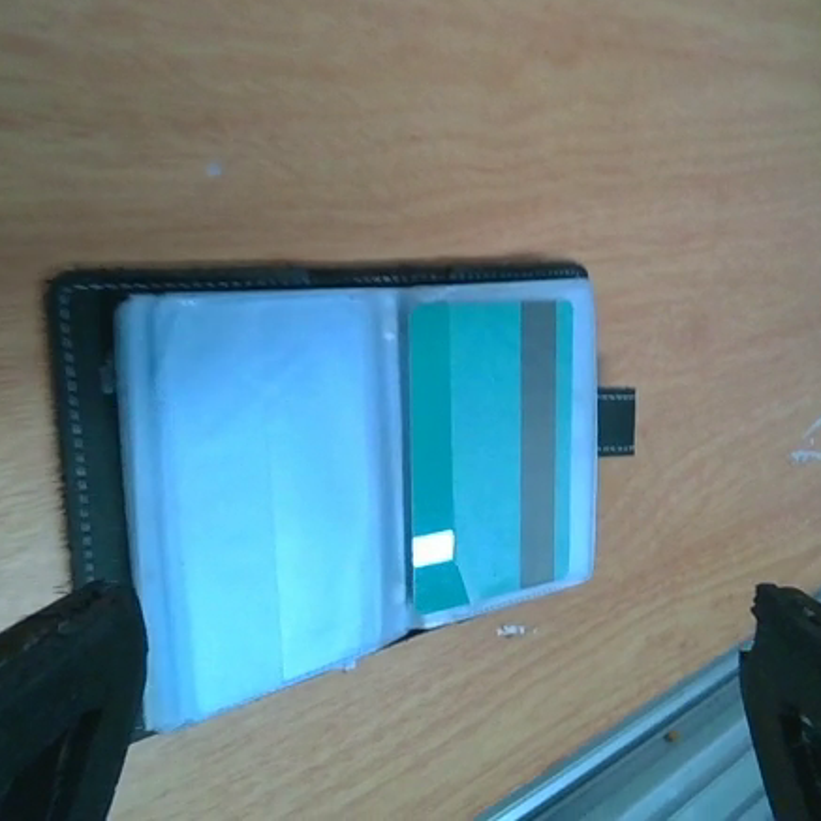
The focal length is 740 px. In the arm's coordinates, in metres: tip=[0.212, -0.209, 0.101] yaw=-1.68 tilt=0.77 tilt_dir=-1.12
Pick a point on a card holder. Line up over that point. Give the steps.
Card holder: pixel (247, 466)
Where the gripper would land: (202, 496)
Gap right in the image ≈ 0.010 m
Gap up in the image ≈ 0.005 m
Image right, in the arm's axes = (cos(yaw), sin(yaw)) = (cos(-1.68), sin(-1.68)) = (-0.109, -0.994)
Image up, in the arm's axes = (-sin(yaw), cos(yaw)) = (0.994, -0.109)
Move = gap right × image right + gap up × image up = 0.010 × (-0.109, -0.994) + 0.005 × (0.994, -0.109) = (0.004, -0.010) m
Target = tip + move = (0.212, -0.209) + (0.004, -0.010) = (0.216, -0.219) m
Length of the move = √(0.004² + (-0.010)²) = 0.011 m
Lined up already (within 0.02 m)? 0.011 < 0.02, so yes
